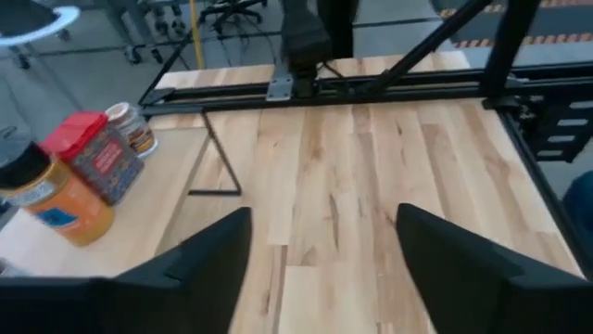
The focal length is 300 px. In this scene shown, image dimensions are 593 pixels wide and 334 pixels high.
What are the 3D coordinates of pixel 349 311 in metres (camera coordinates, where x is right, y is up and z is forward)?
(0.062, -0.172, 0.364)

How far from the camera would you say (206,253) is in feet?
0.23

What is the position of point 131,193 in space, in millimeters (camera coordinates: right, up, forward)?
(-190, -26, 339)

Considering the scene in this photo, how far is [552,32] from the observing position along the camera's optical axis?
2.07 meters

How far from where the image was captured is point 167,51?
2.58 m

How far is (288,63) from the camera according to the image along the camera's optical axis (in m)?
0.56

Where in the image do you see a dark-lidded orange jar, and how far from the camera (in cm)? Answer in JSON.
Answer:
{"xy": [51, 200], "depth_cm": 25.2}

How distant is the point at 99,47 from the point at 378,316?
3.39m

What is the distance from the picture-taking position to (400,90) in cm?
62.1

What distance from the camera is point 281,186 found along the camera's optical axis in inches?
20.09

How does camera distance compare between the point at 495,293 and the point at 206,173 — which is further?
the point at 206,173

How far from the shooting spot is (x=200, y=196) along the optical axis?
0.52 meters

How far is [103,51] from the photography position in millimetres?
2754

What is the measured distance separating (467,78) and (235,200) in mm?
529

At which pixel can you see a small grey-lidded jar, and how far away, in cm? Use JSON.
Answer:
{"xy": [132, 129], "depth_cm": 34.9}

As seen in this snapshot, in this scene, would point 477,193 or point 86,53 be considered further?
point 86,53

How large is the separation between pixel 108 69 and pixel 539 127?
2.96 meters

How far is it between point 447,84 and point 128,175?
0.60 m

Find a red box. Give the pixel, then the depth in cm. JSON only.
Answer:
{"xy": [97, 152], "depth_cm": 29.9}

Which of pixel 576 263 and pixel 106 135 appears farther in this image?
pixel 576 263
